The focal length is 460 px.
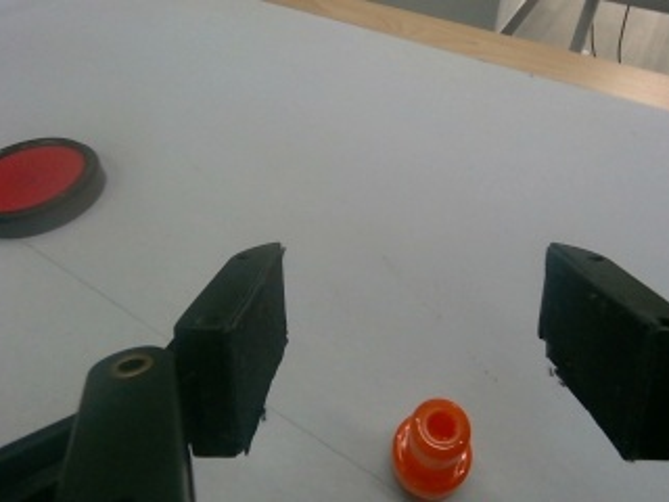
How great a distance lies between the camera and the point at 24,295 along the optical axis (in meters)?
0.220

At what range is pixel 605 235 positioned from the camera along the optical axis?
0.223 meters

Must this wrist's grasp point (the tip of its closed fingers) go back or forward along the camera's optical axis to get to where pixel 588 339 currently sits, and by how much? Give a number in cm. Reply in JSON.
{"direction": "back", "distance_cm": 3.3}

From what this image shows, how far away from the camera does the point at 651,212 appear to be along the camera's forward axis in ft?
0.762

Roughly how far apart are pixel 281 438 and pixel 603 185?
218 millimetres

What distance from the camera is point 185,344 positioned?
0.071 meters

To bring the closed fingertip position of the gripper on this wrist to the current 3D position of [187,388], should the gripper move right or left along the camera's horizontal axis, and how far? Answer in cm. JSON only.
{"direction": "left", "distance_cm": 4.1}

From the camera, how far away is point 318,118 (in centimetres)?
30.2

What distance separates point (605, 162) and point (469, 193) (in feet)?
0.300

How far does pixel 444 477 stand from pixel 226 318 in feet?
0.340

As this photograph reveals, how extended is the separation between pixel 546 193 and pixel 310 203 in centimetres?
13.1

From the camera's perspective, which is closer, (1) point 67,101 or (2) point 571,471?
(2) point 571,471

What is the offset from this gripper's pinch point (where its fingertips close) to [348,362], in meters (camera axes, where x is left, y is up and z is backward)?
(0.013, -0.039, -0.075)

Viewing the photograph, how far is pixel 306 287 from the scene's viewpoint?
0.212 meters

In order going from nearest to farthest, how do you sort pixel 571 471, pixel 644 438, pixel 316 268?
pixel 644 438
pixel 571 471
pixel 316 268

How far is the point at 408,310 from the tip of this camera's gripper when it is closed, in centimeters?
9.2

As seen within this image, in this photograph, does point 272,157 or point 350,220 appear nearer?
point 350,220

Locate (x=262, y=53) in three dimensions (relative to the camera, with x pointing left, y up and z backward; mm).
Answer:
(57, 157, -366)

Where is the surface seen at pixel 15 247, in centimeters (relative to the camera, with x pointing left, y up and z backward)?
(15.8, 0.2, -24.0)

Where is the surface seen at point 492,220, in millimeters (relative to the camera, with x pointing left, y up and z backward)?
(-83, 16, -233)

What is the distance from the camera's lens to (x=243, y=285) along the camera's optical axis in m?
0.082

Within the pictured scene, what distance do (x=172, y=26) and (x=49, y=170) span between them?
21.0 cm

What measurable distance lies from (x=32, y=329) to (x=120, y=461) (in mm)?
188

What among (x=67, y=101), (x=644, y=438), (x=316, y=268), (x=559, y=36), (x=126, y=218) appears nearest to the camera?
(x=644, y=438)

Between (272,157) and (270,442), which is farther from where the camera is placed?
(272,157)

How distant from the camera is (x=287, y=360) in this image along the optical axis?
18.8cm

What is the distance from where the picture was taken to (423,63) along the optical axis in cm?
34.4
